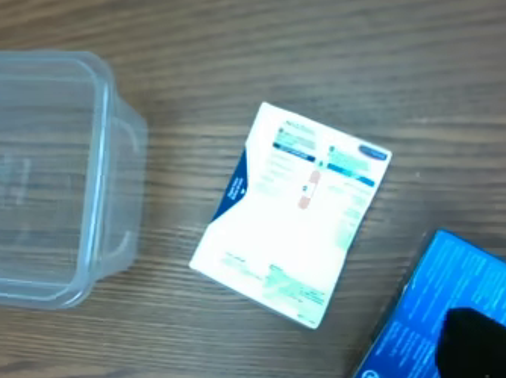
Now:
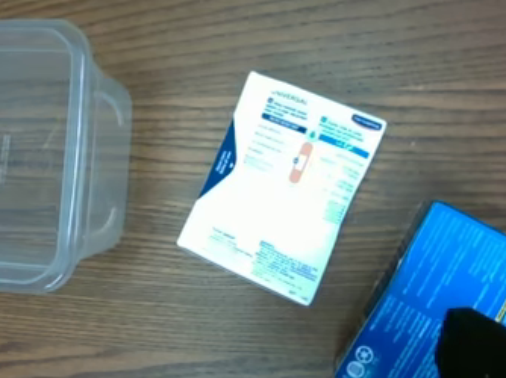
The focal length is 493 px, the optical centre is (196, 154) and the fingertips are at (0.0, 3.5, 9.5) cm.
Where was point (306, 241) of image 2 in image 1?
[315, 265]
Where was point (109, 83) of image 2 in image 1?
[127, 112]
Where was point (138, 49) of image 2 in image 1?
[154, 79]
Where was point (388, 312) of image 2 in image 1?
[394, 337]
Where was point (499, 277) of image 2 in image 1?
[501, 305]
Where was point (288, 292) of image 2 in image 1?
[296, 316]
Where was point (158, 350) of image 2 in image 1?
[168, 371]
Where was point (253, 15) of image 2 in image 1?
[265, 50]
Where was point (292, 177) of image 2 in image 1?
[301, 204]
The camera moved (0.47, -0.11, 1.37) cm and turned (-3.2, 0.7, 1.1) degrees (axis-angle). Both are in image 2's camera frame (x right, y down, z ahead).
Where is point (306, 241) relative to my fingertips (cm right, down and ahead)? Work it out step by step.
In image 1: (315, 265)
Lens distortion: small
Without the rotation = (315, 265) rotated by (3.2, -0.7, -1.1) degrees = (309, 234)
Disparity in y = 234 - 241 = -7 px, too small to triangulate
Depth ≈ 26.1 cm
Right of the camera = (x - centre x) × depth / focal length = (306 - 196) × 26.1 / 493 = 5.8 cm
Down from the camera = (y - centre y) × depth / focal length = (241 - 154) × 26.1 / 493 = 4.6 cm
From the fingertips = (right, down, depth) - fingertips = (5.8, 4.6, 26.1) - (0.0, 3.5, 9.5) = (5.8, 1.1, 16.6) cm
Between the fingers? no
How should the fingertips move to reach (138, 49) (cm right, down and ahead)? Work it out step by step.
In image 1: (154, 79)
Lens distortion: small
Without the rotation = (154, 79) rotated by (3.2, -0.7, -1.1) degrees = (146, 51)
Disparity in x = 146 - 138 = 8 px, too small to triangulate
Depth ≈ 33.5 cm
Right of the camera = (x - centre x) × depth / focal length = (138 - 196) × 33.5 / 493 = -3.9 cm
Down from the camera = (y - centre y) × depth / focal length = (49 - 154) × 33.5 / 493 = -7.1 cm
From the fingertips = (right, down, depth) - fingertips = (-3.9, -7.1, 33.5) - (0.0, 3.5, 9.5) = (-3.9, -10.6, 24.0) cm
Between the fingers? no
